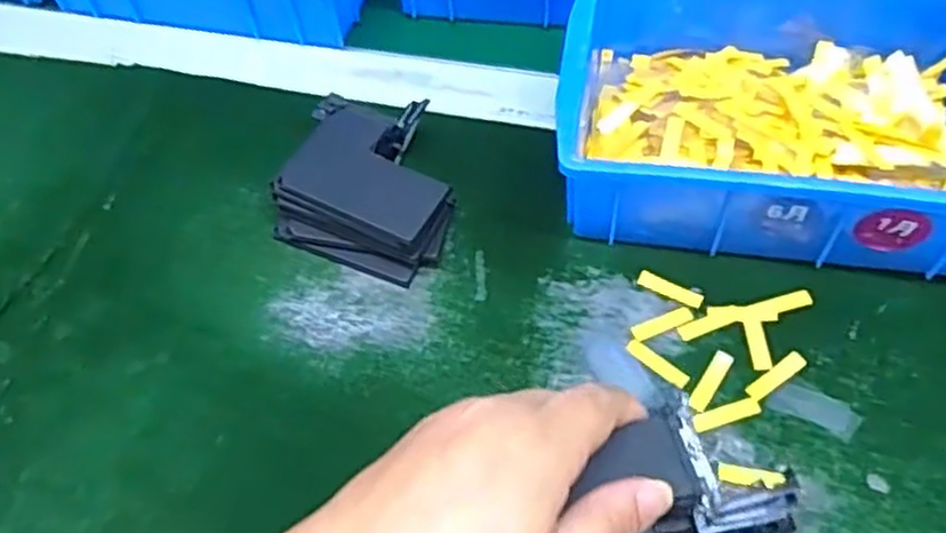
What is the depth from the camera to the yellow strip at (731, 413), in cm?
33.0
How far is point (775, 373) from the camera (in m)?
0.34
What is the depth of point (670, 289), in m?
0.36
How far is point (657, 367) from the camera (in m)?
0.34
